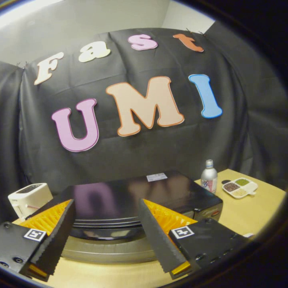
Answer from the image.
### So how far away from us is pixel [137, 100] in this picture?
approx. 630 mm

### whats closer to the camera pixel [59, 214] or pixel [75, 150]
pixel [59, 214]

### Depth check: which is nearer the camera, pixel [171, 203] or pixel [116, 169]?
pixel [171, 203]

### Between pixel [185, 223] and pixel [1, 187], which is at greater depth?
pixel [1, 187]

